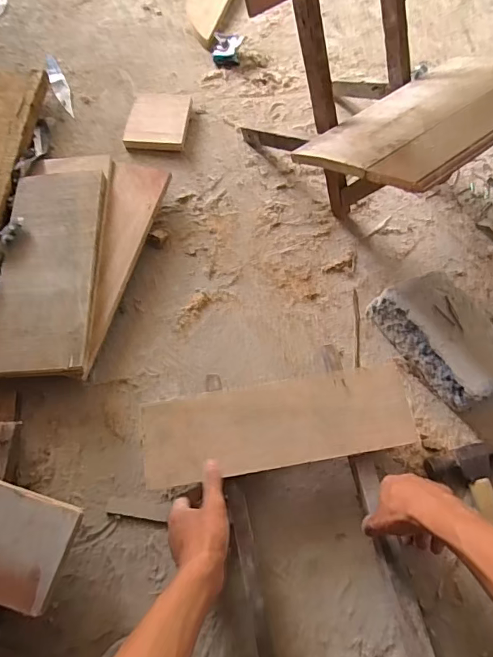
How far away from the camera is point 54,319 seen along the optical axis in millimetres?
641

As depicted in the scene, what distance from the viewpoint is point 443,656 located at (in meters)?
0.548

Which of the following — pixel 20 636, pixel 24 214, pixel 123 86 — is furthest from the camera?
pixel 123 86

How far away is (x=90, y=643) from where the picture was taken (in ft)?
1.743

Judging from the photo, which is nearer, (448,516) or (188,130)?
(448,516)

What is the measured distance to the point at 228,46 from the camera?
925mm

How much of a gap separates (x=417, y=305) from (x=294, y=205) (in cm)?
29.0

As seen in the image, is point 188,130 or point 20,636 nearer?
point 20,636

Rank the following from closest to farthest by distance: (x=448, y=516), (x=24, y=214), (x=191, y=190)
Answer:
(x=448, y=516)
(x=24, y=214)
(x=191, y=190)

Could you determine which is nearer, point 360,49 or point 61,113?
point 61,113

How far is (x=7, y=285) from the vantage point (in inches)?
26.57

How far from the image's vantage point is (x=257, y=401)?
0.593 metres

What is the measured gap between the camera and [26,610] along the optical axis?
47.6cm

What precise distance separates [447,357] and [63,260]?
22.93 inches

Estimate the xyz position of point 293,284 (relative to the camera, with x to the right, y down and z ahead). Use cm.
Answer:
(7.8, -7.3, 73.5)

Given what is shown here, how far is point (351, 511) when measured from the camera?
604mm

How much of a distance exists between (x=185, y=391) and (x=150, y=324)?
4.83 inches

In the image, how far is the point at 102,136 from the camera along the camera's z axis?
846 millimetres

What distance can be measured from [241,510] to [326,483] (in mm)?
132

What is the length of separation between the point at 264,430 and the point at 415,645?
29.8 centimetres

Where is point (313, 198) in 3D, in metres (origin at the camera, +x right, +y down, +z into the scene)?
(0.121, -0.236, 0.804)

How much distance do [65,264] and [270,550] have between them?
50.7 centimetres

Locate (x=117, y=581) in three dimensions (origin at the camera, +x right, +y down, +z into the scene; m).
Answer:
(-0.162, 0.319, 0.557)
